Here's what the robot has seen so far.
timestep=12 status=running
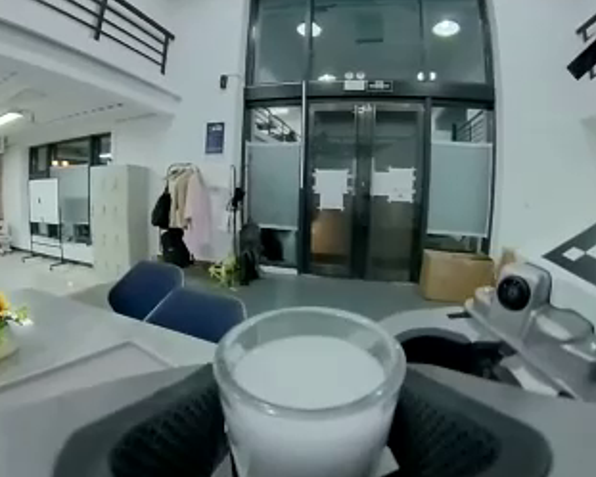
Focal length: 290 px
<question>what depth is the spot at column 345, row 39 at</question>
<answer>12.3 ft</answer>
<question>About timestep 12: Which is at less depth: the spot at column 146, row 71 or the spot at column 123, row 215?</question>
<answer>the spot at column 146, row 71</answer>
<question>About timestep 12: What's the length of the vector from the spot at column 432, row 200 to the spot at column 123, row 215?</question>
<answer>14.8 ft</answer>
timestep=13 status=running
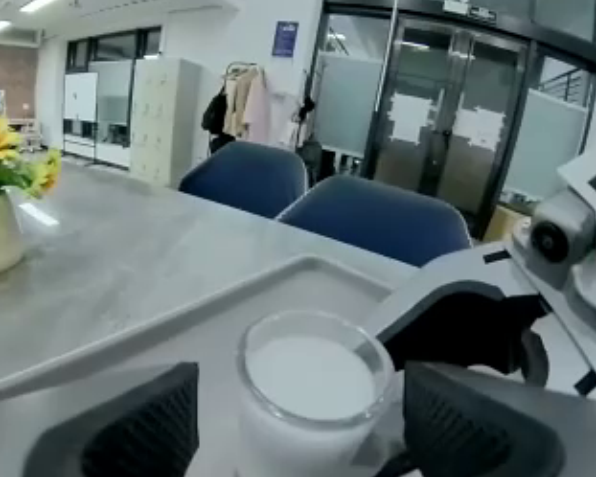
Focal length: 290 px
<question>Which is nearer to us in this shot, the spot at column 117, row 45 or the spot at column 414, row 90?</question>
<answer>the spot at column 414, row 90</answer>
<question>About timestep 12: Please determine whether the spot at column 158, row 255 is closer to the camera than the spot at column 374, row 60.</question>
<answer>no</answer>
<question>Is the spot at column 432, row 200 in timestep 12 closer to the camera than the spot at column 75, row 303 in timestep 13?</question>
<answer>no</answer>
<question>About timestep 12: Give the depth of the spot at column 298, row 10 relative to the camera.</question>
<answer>12.5 ft</answer>
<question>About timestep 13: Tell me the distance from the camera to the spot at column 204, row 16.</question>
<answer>11.2 ft</answer>
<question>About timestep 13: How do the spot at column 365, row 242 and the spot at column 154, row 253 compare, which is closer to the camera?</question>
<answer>the spot at column 154, row 253</answer>
